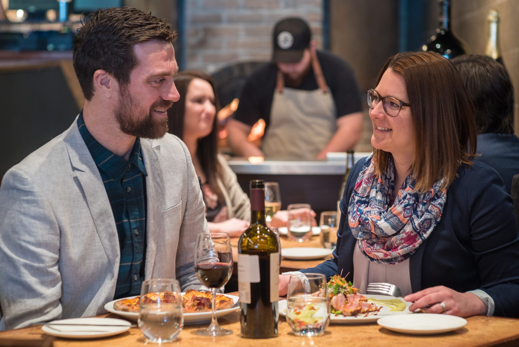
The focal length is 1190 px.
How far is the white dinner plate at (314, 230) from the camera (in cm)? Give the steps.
Endpoints: (278, 230), (320, 230)
True span ≈ 13.9 cm
Span in pixels = 320 − 278 = 42 px
Distance = focal length × true span ÷ span in pixels = 1190 × 13.9 ÷ 42 = 393.8 cm
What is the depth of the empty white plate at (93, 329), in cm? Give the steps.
Endpoints: (42, 329), (133, 325)
True span ≈ 17.6 cm
Span in pixels = √((133 − 42)² + (329 − 325)²) = 91 px
Distance = focal length × true span ÷ span in pixels = 1190 × 17.6 ÷ 91 = 230.2 cm
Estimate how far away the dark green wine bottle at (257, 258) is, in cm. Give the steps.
Endpoints: (258, 179), (257, 338)
True span ≈ 30.3 cm
Span in pixels = √((258 − 257)² + (338 − 179)²) = 159 px
Distance = focal length × true span ÷ span in pixels = 1190 × 30.3 ÷ 159 = 226.8 cm
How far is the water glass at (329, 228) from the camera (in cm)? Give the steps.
Endpoints: (329, 211), (326, 248)
True span ≈ 10.4 cm
Span in pixels = √((329 − 326)² + (248 − 211)²) = 37 px
Distance = focal length × true span ÷ span in pixels = 1190 × 10.4 ÷ 37 = 334.5 cm
